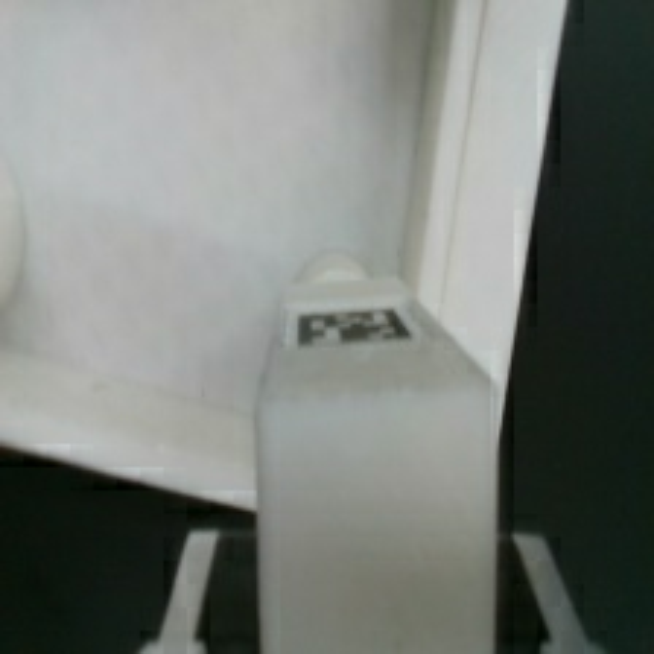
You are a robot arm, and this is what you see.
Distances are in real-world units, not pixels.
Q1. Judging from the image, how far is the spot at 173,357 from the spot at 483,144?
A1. 103 millimeters

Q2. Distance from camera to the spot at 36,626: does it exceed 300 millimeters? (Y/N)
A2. N

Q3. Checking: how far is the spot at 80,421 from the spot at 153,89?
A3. 60 millimeters

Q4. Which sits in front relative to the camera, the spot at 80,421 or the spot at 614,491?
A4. the spot at 80,421

